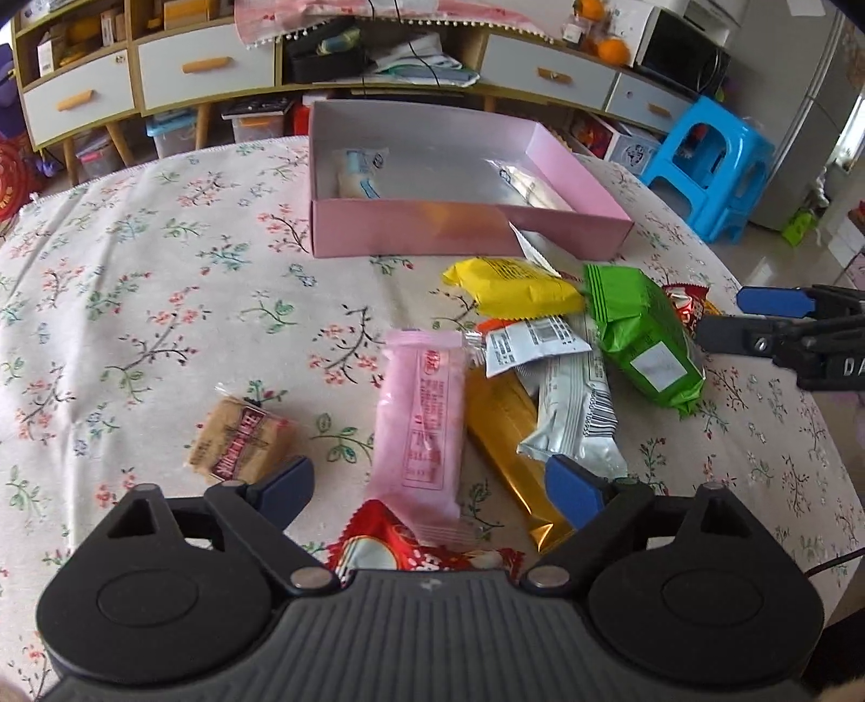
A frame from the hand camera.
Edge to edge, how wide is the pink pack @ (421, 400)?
4 centimetres
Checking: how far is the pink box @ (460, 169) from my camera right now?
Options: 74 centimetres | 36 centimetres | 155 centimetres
36 centimetres
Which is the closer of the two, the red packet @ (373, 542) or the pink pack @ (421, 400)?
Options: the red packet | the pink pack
the red packet
